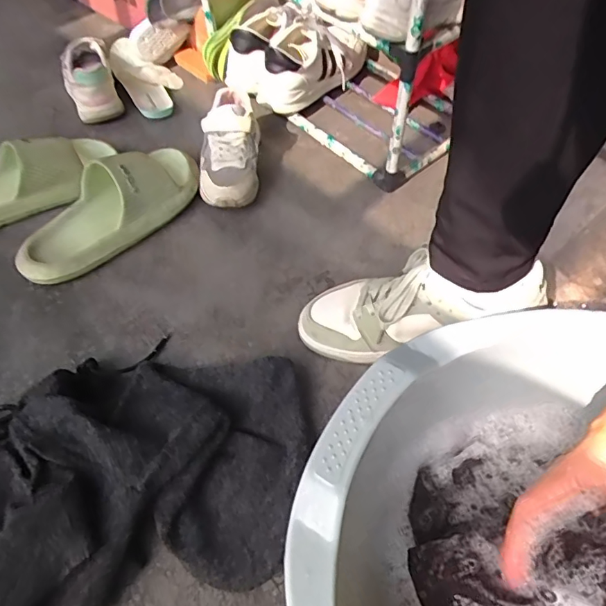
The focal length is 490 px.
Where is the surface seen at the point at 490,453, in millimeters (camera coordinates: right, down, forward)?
(159, 127, 418)

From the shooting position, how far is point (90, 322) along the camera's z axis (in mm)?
555

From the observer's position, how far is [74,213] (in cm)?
61.8

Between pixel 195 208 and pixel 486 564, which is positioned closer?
pixel 486 564

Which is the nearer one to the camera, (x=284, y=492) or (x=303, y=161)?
(x=284, y=492)

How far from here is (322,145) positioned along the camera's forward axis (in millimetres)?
737

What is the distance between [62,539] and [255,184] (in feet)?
1.51

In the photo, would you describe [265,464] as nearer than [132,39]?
Yes

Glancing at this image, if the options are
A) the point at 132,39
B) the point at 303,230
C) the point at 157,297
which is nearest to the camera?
the point at 157,297

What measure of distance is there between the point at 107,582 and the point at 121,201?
418 mm

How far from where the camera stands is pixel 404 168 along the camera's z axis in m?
0.70

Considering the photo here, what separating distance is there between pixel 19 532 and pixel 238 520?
172 millimetres

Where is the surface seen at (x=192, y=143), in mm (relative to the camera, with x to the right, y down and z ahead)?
(-165, -238, 740)

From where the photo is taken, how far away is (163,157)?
2.247ft

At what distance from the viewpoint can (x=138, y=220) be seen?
0.62 metres

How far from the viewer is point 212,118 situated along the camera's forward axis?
663mm

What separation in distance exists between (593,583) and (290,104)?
695 mm

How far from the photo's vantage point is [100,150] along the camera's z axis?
709mm

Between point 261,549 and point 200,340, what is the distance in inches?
8.82

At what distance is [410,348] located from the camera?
35.0cm

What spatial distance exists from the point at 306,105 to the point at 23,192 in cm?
42.5

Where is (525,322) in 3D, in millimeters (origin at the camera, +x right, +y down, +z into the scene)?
(164, 15, 366)

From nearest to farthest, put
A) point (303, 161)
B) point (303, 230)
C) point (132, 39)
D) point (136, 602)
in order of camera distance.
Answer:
point (136, 602)
point (303, 230)
point (303, 161)
point (132, 39)
